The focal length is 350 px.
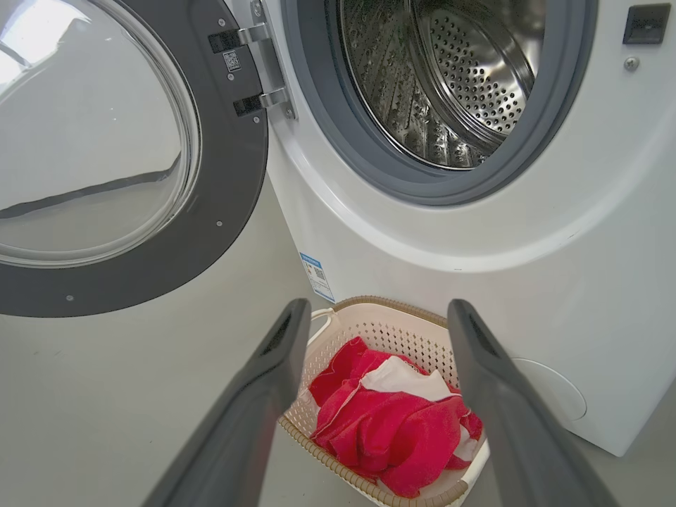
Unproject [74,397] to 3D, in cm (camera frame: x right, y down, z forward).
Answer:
(-53.0, 29.1, 71.8)

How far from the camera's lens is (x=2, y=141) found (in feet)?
1.187

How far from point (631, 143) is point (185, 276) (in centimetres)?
54.5

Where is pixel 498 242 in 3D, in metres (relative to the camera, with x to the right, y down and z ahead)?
(0.178, -0.012, 0.364)

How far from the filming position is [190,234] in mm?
506

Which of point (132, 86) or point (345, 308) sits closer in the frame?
point (132, 86)

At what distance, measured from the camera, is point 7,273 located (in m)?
0.415

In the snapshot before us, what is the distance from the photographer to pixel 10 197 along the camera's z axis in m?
0.385

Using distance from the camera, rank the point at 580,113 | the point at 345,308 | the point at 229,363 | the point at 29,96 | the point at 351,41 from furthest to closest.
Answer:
the point at 229,363, the point at 345,308, the point at 351,41, the point at 29,96, the point at 580,113

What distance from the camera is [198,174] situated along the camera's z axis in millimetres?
475

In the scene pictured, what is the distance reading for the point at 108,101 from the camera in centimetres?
39.5

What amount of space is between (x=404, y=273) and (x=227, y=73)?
0.355 metres

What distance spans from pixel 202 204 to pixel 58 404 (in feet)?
1.873

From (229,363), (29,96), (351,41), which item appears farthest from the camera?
(229,363)

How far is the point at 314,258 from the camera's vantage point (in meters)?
0.695

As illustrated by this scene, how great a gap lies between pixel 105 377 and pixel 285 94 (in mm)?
686

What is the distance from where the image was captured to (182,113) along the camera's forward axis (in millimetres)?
436

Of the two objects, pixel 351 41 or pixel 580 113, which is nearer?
pixel 580 113

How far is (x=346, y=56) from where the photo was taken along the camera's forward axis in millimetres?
473

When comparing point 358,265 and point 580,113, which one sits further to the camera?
point 358,265

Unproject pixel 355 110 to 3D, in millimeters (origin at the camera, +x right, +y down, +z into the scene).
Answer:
(25, -206, 493)

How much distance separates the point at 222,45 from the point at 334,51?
0.464 ft

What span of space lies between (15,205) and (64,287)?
116 millimetres
